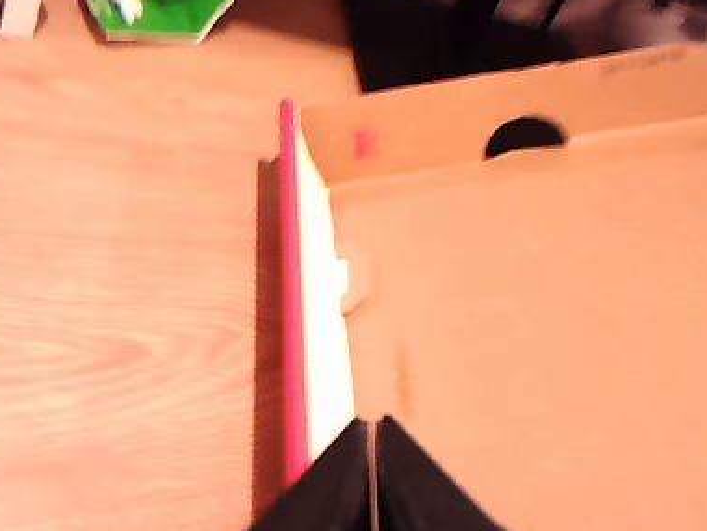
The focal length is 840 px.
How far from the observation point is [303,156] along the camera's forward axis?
0.381 m

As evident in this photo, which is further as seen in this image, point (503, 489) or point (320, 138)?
point (320, 138)

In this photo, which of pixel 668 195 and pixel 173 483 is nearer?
pixel 173 483

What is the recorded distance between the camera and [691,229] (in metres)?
0.366

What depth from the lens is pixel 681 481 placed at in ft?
0.932

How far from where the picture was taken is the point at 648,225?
37.1 cm

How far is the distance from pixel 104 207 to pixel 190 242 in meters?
0.040

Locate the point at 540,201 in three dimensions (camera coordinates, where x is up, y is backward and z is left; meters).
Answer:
(0.030, -0.392, -0.088)

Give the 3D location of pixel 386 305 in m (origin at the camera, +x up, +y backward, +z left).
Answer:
(-0.017, -0.356, -0.014)

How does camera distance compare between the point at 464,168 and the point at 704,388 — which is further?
the point at 464,168

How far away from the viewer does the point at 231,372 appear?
32.9cm

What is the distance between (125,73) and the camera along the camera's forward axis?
44.0 centimetres

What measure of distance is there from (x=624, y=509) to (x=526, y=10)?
1.533ft

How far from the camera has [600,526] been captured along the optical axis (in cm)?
27.5

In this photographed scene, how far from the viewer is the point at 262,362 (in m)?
0.338

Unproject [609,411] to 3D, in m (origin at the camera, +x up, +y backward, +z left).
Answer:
(-0.053, -0.306, -0.093)

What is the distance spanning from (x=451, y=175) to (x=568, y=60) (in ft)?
0.864

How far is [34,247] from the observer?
0.339 meters

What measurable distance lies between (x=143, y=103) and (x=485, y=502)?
265 millimetres

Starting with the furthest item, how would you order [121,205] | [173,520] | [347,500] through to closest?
[121,205] > [173,520] > [347,500]

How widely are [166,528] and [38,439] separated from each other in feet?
0.173

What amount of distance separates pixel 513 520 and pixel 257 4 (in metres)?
0.377

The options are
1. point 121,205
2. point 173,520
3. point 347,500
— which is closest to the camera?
point 347,500
